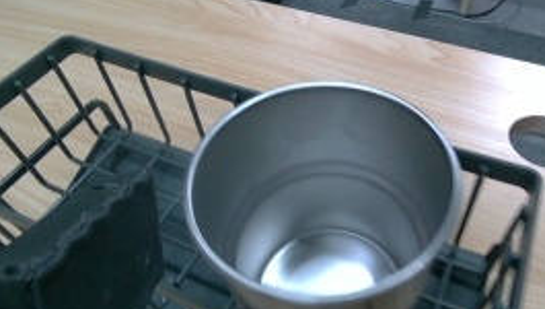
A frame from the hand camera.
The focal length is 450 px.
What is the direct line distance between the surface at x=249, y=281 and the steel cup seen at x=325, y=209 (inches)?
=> 3.3
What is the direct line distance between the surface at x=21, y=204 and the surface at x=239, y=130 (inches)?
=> 8.5
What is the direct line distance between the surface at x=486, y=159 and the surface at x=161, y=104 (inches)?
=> 10.4
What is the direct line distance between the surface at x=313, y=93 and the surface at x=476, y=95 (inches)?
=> 8.6
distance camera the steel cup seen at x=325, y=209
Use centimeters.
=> 18.6
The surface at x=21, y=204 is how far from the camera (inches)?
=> 12.1
